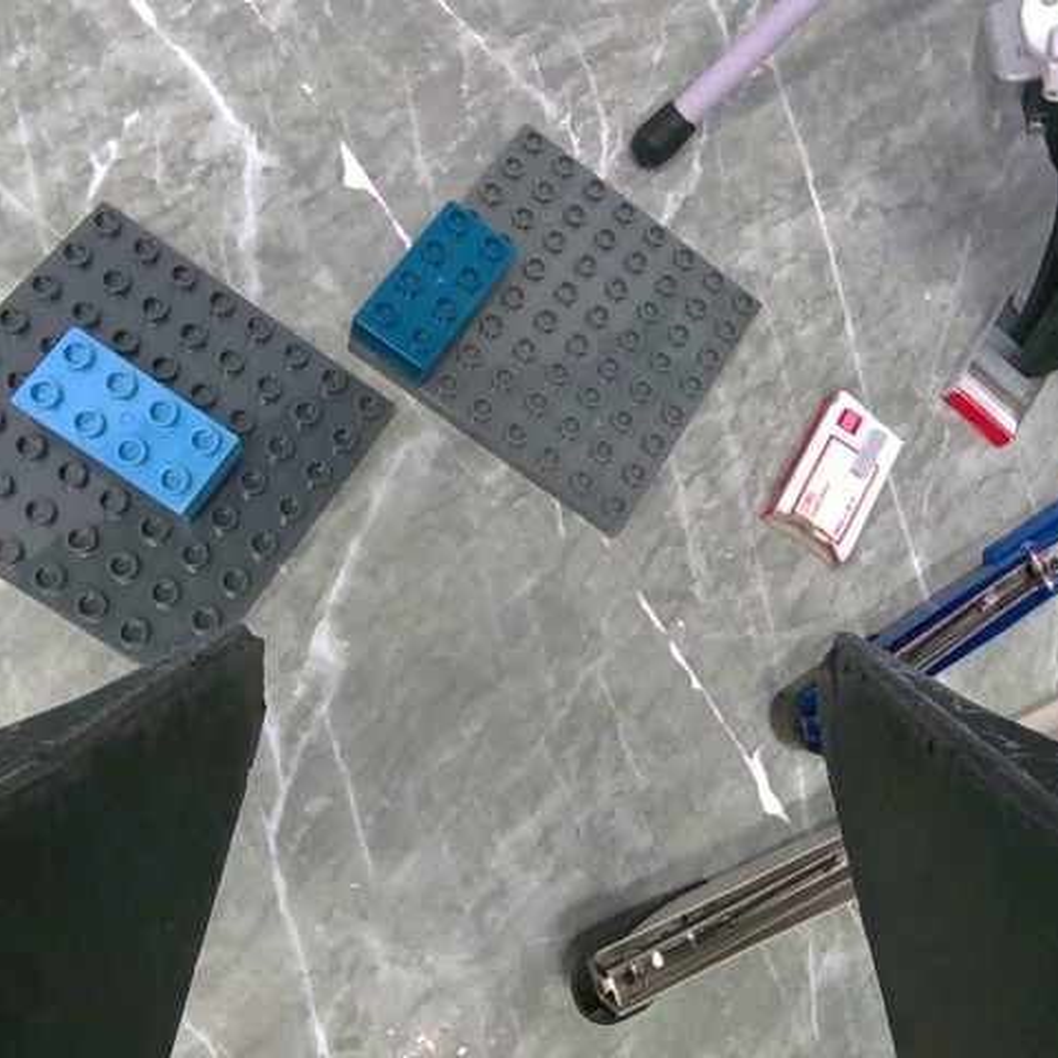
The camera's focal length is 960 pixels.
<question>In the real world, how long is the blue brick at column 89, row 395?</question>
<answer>roughly 68 millimeters</answer>
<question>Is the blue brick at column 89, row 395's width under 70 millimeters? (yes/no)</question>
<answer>yes</answer>
